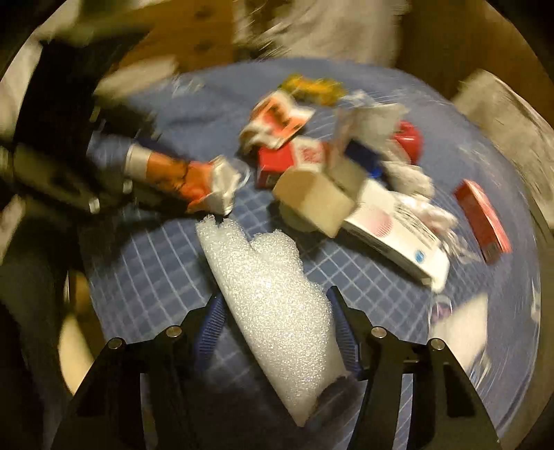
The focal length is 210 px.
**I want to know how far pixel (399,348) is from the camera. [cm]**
about 6.6 cm

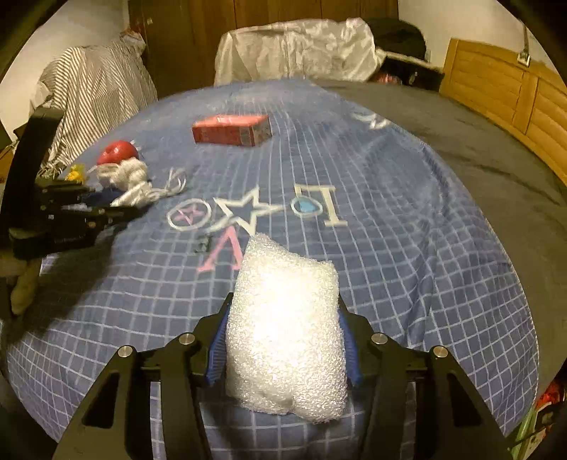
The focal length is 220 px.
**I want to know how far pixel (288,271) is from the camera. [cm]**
about 11.8 cm

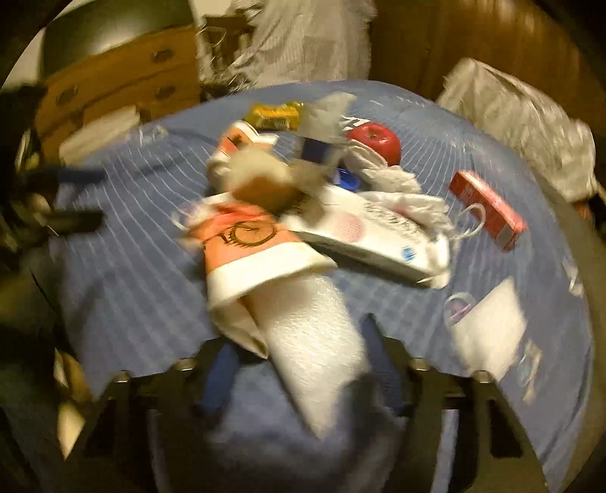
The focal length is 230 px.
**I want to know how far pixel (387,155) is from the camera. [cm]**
about 25.9 cm

